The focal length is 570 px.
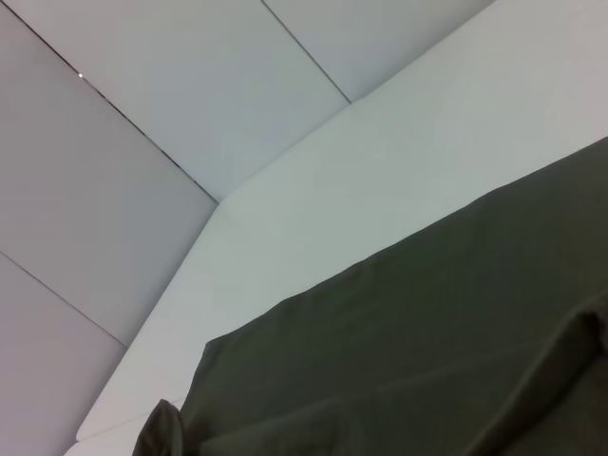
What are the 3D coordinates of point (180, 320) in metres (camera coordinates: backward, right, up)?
(-0.875, -0.195, -0.138)

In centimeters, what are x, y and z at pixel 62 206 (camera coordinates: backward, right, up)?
(-100.4, -42.8, 4.0)

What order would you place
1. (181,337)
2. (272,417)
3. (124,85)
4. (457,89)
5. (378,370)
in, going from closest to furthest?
(378,370), (272,417), (457,89), (181,337), (124,85)

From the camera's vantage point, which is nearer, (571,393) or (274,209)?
(571,393)

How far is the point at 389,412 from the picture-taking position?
1.233ft

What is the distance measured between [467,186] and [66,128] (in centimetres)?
82.1

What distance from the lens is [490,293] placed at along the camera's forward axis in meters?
0.387

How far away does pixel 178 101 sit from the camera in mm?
1104

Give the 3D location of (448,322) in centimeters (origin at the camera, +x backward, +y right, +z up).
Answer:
(-39.8, 9.6, -6.4)

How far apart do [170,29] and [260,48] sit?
0.546ft

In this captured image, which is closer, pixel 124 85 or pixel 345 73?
pixel 345 73

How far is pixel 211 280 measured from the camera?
0.901 metres

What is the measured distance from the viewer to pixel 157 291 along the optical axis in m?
1.071

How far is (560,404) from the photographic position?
0.941ft

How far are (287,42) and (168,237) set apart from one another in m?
0.442

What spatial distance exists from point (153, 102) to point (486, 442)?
983 mm

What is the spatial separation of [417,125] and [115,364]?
62.8cm

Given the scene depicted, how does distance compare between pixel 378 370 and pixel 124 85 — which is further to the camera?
pixel 124 85

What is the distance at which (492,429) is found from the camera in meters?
0.294

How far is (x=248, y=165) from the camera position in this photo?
116.2cm

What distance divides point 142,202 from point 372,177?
0.583 metres

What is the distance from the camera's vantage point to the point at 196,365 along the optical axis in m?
0.697

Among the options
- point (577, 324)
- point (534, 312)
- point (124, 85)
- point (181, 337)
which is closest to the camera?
point (577, 324)
